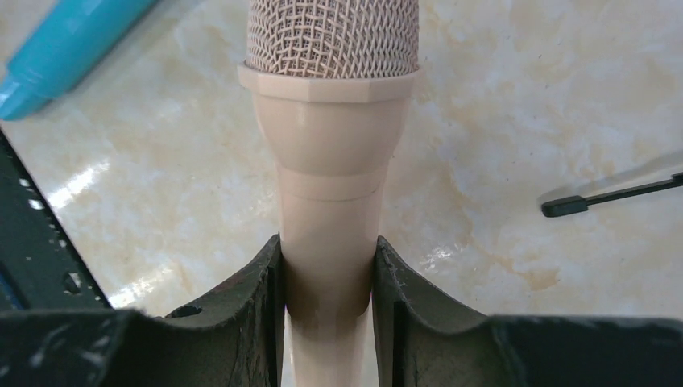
What distance is point [258, 263] from the camera at? Answer in a sentence.
From where the picture was taken, point [258, 263] is about 11.0 cm away.
What distance is point [620, 68] from the camera at? Answer in a sentence.
From where the picture was taken, point [620, 68] is about 19.8 cm away.
What distance is point [320, 264] from the camera at? Answer in a sentence.
From where the picture was taken, point [320, 264] is about 10.9 cm away.
What distance is point [49, 134] from the camera at? Answer in a sentence.
From where the picture was taken, point [49, 134] is about 25.4 cm away.
What distance is point [147, 43] from the camera at? Answer in a sentence.
From where the picture was taken, point [147, 43] is about 23.6 cm away.
What distance is point [164, 223] from the camera at? Answer in a sentence.
From where the picture was taken, point [164, 223] is about 24.9 cm away.
From this vantage point, how far off is point [556, 143]? Answer in a sentence.
Point [556, 143] lies at roughly 20.7 cm from the camera.
